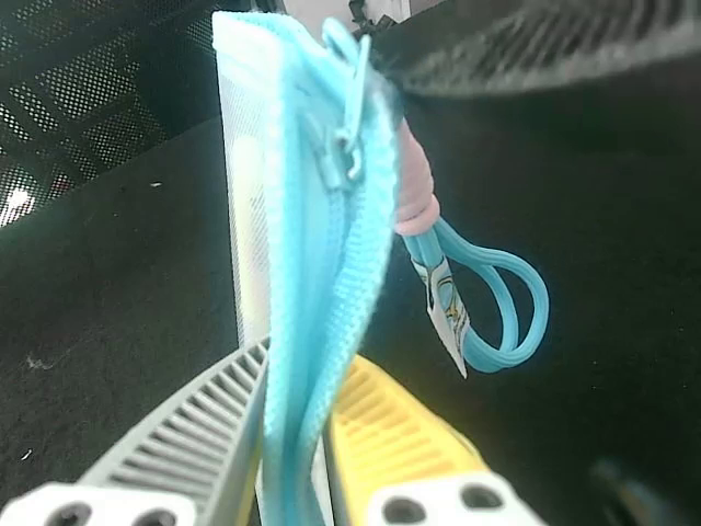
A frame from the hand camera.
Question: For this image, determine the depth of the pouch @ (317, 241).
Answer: approx. 10.1 centimeters

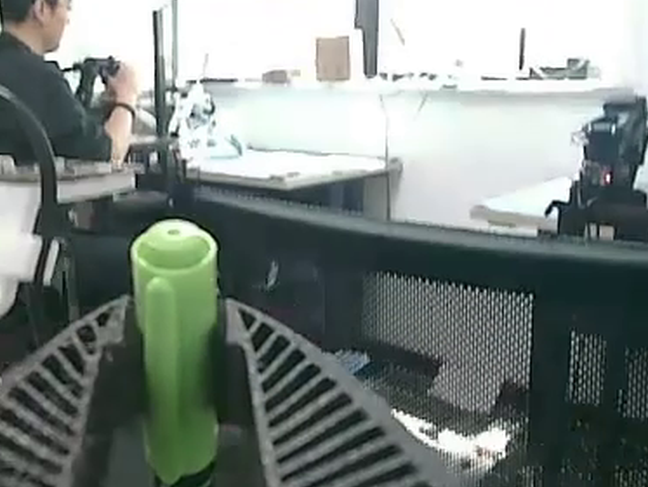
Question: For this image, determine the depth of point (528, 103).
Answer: approx. 256.5 centimeters

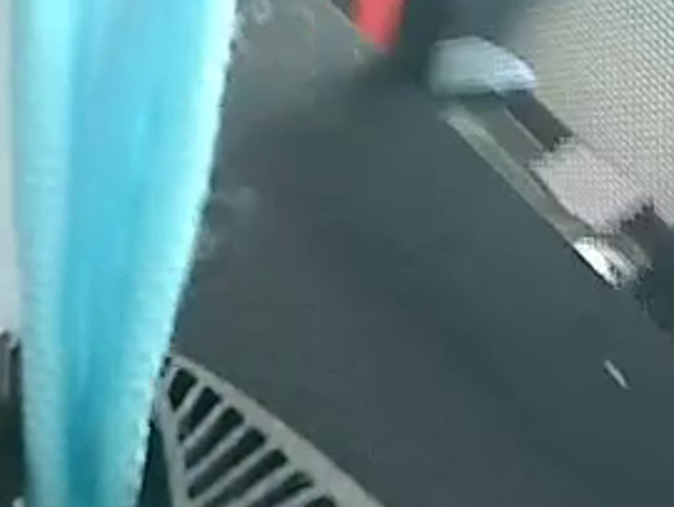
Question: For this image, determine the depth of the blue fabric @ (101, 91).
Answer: approx. 11.3 centimeters

